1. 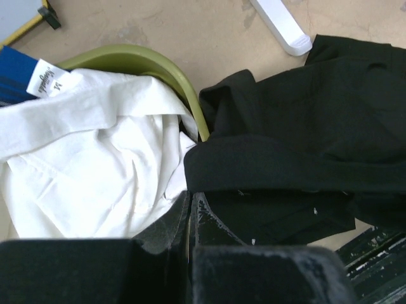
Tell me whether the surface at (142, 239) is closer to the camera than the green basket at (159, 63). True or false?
True
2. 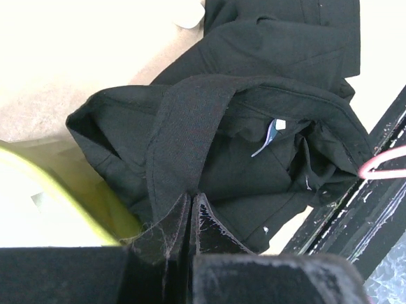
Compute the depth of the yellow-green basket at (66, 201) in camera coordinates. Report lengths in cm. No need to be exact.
16 centimeters from the camera.
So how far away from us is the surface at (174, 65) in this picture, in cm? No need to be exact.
It's 25 centimeters away.
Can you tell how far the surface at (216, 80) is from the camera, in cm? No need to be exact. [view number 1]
38 centimeters from the camera.
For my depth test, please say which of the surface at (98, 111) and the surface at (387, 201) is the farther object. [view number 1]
The surface at (387, 201), I'd say.
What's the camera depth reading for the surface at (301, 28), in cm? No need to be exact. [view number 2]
It's 26 centimeters away.
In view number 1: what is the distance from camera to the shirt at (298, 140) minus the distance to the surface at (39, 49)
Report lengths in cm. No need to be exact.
Approximately -12 centimeters.
